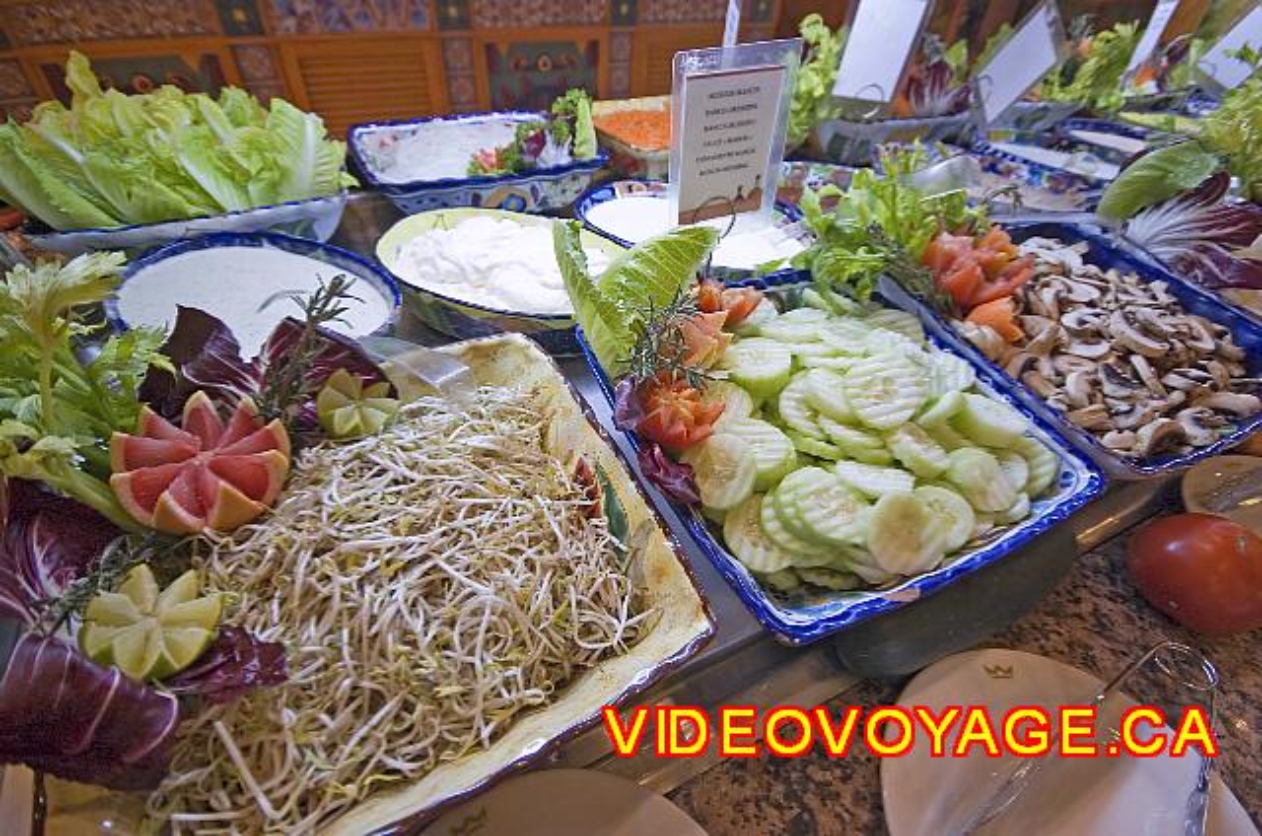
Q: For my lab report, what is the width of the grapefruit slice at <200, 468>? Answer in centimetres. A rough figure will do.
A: 11 centimetres
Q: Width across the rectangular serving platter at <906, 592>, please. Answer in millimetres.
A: 262 millimetres
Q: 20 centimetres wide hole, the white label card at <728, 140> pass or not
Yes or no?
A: yes
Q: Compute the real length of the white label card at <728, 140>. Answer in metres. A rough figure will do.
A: 0.14 metres
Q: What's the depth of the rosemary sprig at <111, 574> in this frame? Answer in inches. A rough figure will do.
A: 16 inches
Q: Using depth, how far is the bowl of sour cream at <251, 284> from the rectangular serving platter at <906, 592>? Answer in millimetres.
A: 613 millimetres
